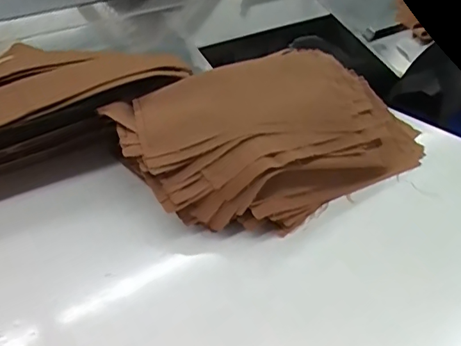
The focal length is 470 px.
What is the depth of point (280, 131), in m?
0.43
